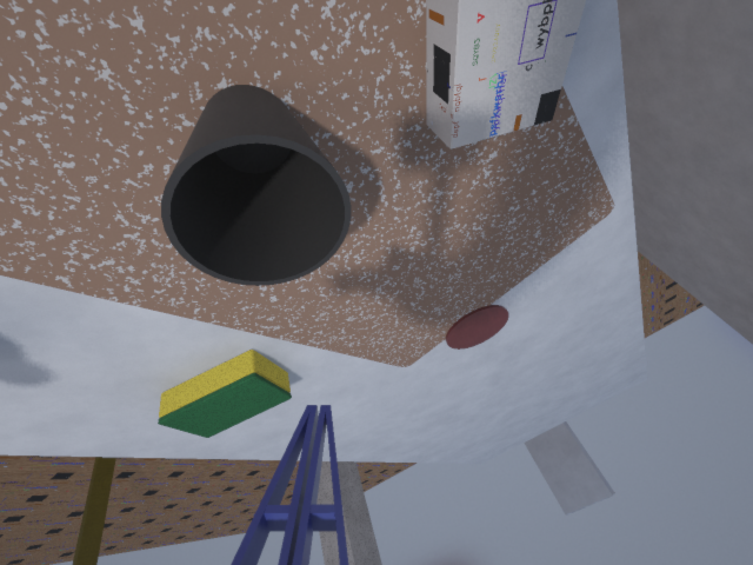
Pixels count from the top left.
fingertip plane to the coaster at pixel (477, 326) (meters) = 0.303
pre-approach fingertip alignment for the spot at pixel (371, 150) (meters; use signs: + is right and up) = (0.014, 0.042)
the sponge at pixel (225, 396) lateral side relative to the gripper = left
hand move to the cup at pixel (254, 193) (meters; use signs: + is right and up and forward) = (-0.056, 0.024, 0.139)
fingers to the sponge at pixel (225, 396) forward along the approach axis (meters) = 0.170
